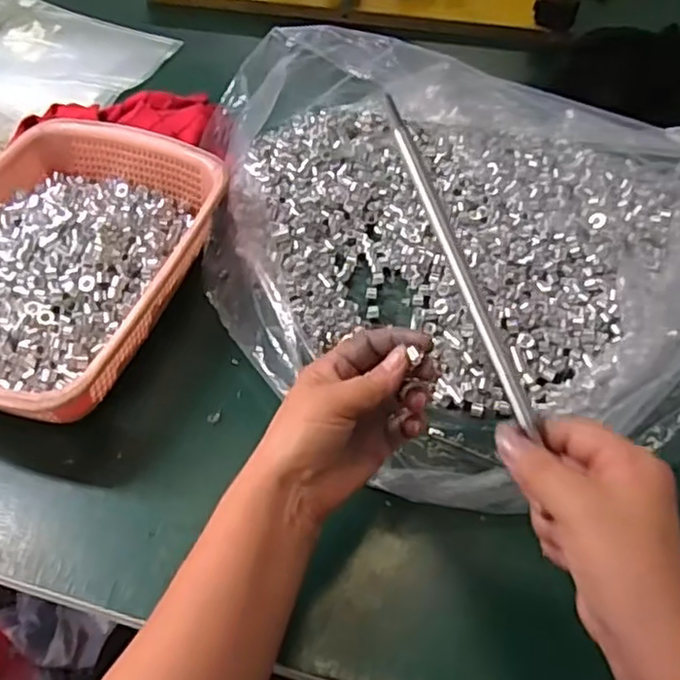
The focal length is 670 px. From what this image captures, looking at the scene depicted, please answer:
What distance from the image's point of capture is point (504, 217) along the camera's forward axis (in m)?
0.640

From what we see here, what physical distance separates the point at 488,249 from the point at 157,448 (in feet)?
1.100

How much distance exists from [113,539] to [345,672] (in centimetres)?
17.7

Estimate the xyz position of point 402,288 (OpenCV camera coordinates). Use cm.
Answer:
(5.6, -4.8, 61.4)

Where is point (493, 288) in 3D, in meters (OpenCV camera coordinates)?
(0.133, -0.046, 0.593)

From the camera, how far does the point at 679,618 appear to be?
324 millimetres

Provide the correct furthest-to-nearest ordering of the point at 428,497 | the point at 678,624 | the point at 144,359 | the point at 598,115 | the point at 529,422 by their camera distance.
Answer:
the point at 598,115 → the point at 144,359 → the point at 428,497 → the point at 529,422 → the point at 678,624

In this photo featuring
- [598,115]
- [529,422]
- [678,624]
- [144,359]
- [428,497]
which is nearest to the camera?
[678,624]

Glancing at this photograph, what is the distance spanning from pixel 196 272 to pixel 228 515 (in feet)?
0.879

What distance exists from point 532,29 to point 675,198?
1.217 ft

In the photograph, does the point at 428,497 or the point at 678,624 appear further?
the point at 428,497

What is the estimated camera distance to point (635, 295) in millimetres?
574

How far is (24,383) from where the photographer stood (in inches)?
19.93

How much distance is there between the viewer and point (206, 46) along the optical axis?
84.2 cm

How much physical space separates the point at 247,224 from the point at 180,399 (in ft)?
0.609

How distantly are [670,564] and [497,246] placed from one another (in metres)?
0.346

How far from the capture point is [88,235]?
561 mm

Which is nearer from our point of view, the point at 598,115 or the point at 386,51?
the point at 386,51

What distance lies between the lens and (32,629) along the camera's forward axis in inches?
38.84

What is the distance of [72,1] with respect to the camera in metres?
1.092

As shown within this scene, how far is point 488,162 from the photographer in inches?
25.99

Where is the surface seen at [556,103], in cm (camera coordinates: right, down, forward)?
(21.3, -23.4, 65.9)
